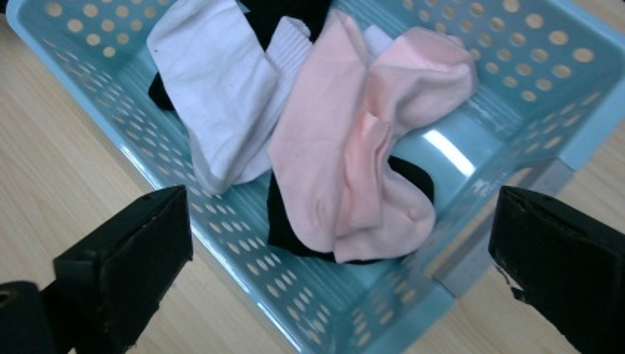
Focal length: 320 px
Operator: Report the depth value at the spot at pixel 87,52. Use centimetres. Reply in plain English.
Robot: Relative to the camera, the spot at pixel 87,52 sits at a depth of 23.7 cm.
Operator: Which lies at a shorter distance from the camera: the spot at pixel 251,245 or the spot at pixel 39,89? Reply in plain English.
Robot: Between the spot at pixel 251,245 and the spot at pixel 39,89, the one more in the foreground is the spot at pixel 251,245.
Operator: In terms of distance to the camera, which is greater: the spot at pixel 372,214 or the spot at pixel 105,152? Reply in plain English.
Robot: Checking the spot at pixel 372,214 against the spot at pixel 105,152, the farther from the camera turns out to be the spot at pixel 105,152.
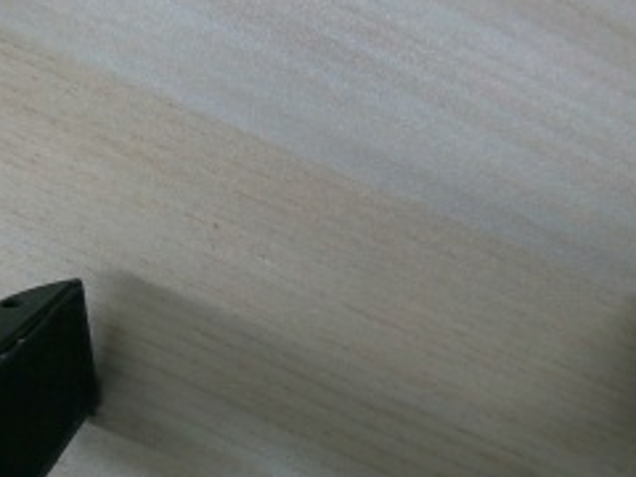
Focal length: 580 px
Operator: Report the depth value at the spot at pixel 547,372. Use centimetres. Reply in plain English.
Robot: Relative to the camera, the spot at pixel 547,372 sits at a depth of 9.5 cm.
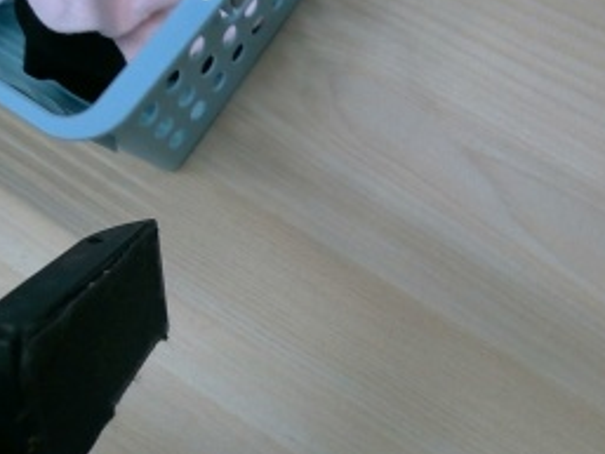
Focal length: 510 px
Operator: Report the depth value at the spot at pixel 514,132. Use centimetres. Reply in plain English.
Robot: Relative to the camera, the spot at pixel 514,132 sits at a depth of 22.2 cm.
